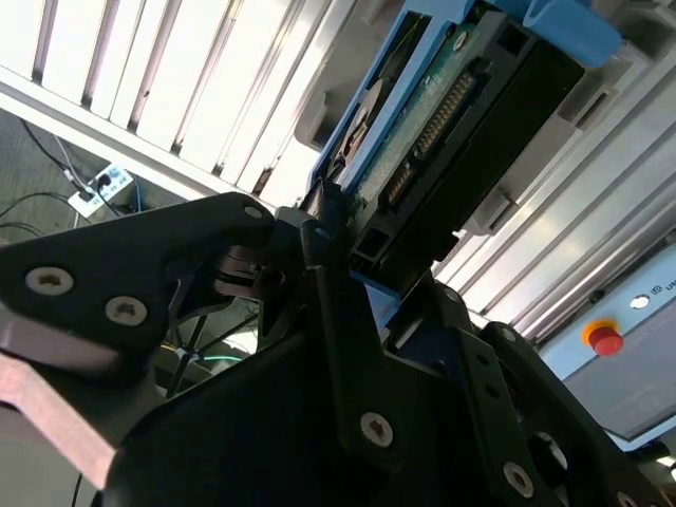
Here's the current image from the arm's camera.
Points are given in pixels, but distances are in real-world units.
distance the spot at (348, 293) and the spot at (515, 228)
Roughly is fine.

362 mm

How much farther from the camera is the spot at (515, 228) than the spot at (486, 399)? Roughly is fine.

326 mm

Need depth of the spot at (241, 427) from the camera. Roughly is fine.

63 mm

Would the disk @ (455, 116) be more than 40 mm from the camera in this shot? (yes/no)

yes

